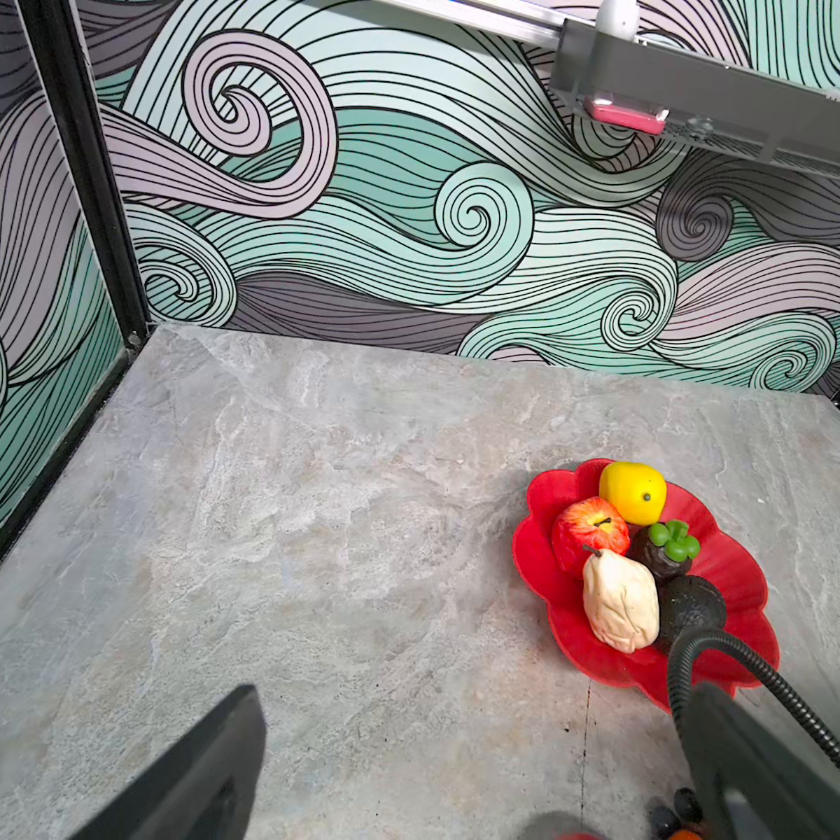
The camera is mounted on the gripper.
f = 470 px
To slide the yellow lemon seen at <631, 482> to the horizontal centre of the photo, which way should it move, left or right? left
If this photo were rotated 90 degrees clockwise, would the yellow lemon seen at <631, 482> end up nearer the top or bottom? bottom
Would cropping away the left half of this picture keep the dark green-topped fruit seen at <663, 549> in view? yes
